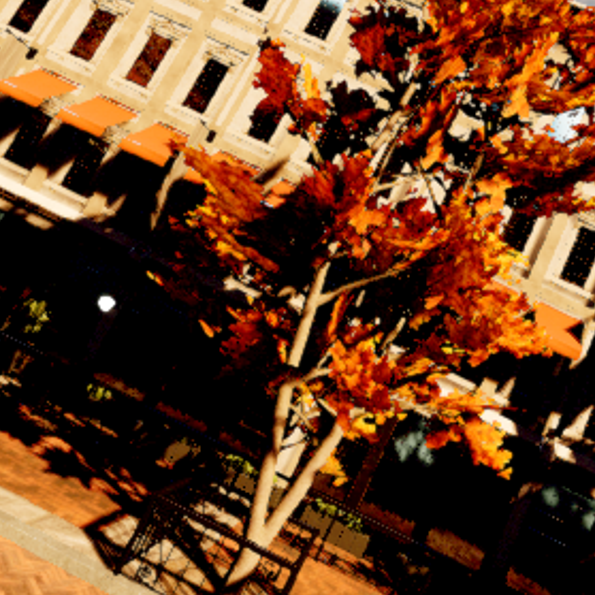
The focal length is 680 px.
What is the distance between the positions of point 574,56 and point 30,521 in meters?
9.93

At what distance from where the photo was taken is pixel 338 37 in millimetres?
16605

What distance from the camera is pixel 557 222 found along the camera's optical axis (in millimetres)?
15009

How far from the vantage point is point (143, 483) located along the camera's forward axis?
13278 mm

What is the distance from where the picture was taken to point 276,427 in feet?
32.5

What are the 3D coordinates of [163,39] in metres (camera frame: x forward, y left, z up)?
(17.35, 3.27, 6.54)

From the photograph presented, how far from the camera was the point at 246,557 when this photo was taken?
9.93m

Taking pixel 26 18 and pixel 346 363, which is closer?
pixel 346 363

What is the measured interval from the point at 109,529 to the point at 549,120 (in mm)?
12382

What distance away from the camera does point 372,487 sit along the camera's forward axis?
50.2ft

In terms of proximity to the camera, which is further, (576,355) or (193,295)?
(576,355)

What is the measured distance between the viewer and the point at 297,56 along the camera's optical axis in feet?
54.4

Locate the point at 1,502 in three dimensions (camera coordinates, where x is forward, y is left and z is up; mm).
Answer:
(9979, 3673, -2541)

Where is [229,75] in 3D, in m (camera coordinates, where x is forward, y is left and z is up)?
(16.93, 1.61, 5.55)

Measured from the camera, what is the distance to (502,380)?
49.4 feet

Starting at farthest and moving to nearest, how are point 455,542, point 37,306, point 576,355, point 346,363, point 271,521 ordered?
1. point 37,306
2. point 455,542
3. point 576,355
4. point 271,521
5. point 346,363

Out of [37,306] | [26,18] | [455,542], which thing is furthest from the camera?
[26,18]

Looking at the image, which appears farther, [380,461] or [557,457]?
[380,461]

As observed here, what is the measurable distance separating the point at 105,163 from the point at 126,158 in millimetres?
605

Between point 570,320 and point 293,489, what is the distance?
7934mm

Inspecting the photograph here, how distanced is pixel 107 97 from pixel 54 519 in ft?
34.8

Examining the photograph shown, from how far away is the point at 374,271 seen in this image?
9.98m

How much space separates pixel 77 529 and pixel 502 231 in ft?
33.8
